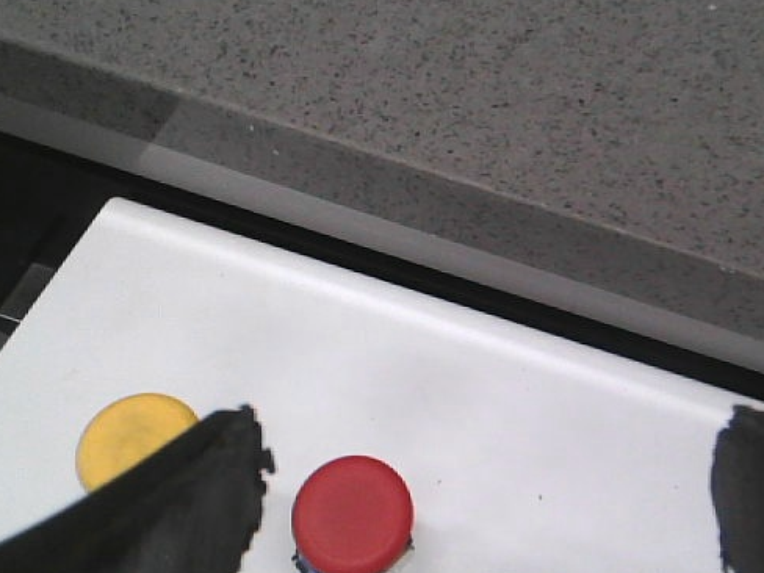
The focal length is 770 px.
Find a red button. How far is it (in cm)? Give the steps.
Location: (354, 514)
Opposite edges: (291, 518), (412, 518)
Size in pixels = 412 - 291 = 121 px
Real size ≈ 3.8 cm
Distance = focal length * real size / size in pixels = 770 * 3.8 / 121 = 24.2 cm
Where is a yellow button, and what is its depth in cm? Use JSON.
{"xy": [135, 426], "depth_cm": 25.1}
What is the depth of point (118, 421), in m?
0.25
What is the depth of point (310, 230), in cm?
38.1
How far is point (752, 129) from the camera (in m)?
0.33
